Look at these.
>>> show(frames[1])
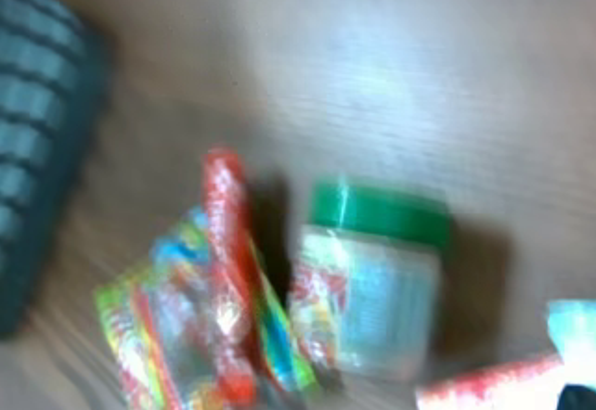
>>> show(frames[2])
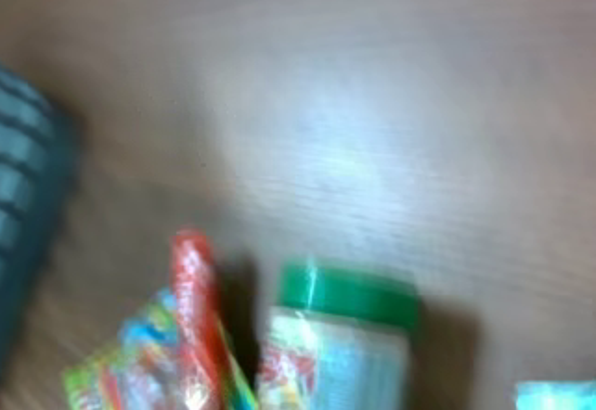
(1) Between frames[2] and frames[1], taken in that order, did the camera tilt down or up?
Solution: Down.
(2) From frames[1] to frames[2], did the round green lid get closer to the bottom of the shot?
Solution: Yes.
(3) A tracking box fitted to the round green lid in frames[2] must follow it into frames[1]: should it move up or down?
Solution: Up.
